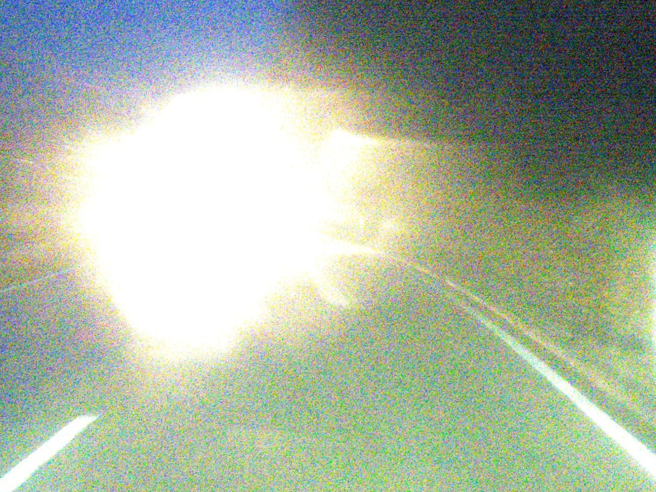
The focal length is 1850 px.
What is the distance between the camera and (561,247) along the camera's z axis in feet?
120

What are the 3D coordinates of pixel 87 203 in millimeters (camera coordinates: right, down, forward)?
(-6706, -1183, 51823)

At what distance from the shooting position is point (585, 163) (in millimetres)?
41207

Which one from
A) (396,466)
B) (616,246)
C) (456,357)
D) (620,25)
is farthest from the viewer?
(620,25)

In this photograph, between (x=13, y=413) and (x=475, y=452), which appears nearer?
(x=475, y=452)

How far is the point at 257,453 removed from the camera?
430 inches

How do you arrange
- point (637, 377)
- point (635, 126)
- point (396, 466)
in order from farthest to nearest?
point (635, 126) → point (637, 377) → point (396, 466)

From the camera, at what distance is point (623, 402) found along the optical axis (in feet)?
44.5

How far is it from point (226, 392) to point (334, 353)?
3456 millimetres

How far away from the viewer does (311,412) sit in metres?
12.9

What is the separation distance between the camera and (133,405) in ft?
43.9

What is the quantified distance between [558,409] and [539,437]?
5.85ft

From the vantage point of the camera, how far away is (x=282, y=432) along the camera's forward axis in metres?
11.8

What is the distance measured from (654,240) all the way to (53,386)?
1540 centimetres

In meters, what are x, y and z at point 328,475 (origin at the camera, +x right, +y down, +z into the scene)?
(0.00, 1.23, 10.01)

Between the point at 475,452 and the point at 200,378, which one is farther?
the point at 200,378

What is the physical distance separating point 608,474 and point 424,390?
13.7 ft

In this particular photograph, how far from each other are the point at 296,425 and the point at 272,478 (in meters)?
2.32

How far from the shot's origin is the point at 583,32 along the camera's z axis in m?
40.5

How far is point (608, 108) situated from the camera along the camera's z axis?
3661cm

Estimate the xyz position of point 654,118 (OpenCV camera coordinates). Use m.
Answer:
(5.77, -2.24, 32.60)

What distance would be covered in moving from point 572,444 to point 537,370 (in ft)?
14.7

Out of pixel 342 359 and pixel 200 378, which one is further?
pixel 342 359
